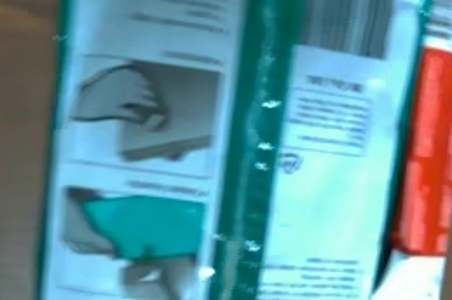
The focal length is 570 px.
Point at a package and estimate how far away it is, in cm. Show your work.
Pixel: (245, 9)
Endpoints: (48, 201), (383, 228)
Size in pixels = √((383 - 48)² + (228 - 201)²) = 336 px
True size ≈ 13.0 cm
Distance from the camera = focal length · true size / size in pixels = 570 · 13.0 / 336 = 22.1 cm
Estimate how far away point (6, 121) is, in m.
0.210
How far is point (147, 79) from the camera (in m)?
0.201
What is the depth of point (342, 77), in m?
0.213
